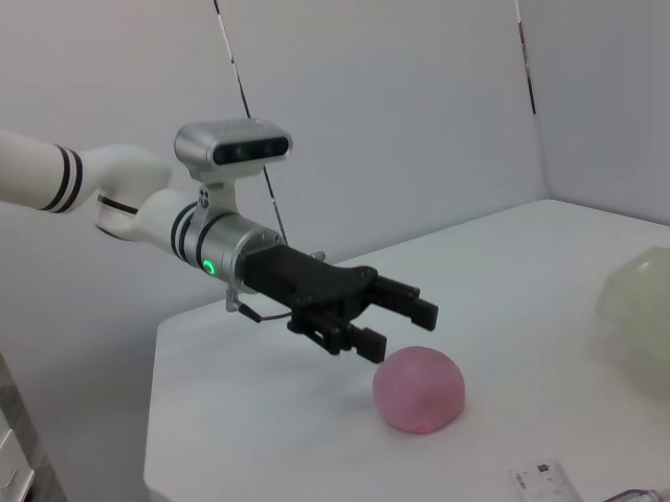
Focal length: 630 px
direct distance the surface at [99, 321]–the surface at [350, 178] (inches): 15
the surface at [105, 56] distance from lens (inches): 31
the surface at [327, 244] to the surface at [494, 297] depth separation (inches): 10
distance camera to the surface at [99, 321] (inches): 33
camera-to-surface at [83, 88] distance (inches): 31
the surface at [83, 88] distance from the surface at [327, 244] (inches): 15
